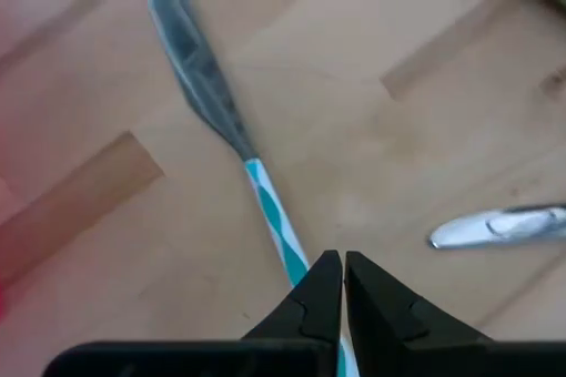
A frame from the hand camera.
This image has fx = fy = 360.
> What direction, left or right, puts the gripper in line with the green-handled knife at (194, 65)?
left
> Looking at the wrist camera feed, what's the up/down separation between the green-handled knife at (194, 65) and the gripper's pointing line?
58 millimetres up
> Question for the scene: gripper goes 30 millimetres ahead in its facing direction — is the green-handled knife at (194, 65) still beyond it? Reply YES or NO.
YES
